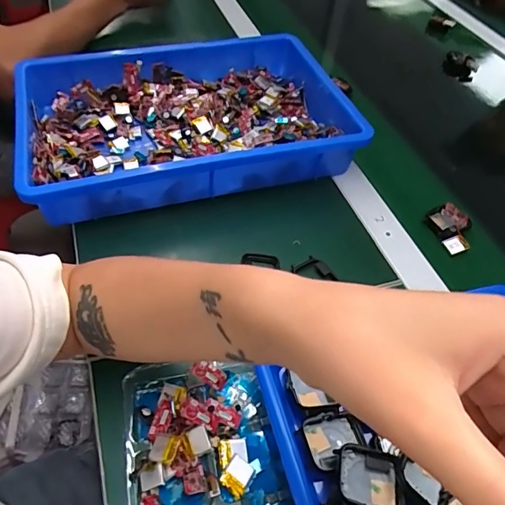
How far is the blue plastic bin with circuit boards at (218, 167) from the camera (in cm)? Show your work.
Endpoints: (15, 165), (373, 127)
Actual size ≈ 42.4 cm
Size in the image = √((373 − 15)² + (165 − 127)²) = 360 px
Focal length ≈ 440 px
Depth = focal length × actual size / size in the image = 440 × 42.4 / 360 = 51.8 cm
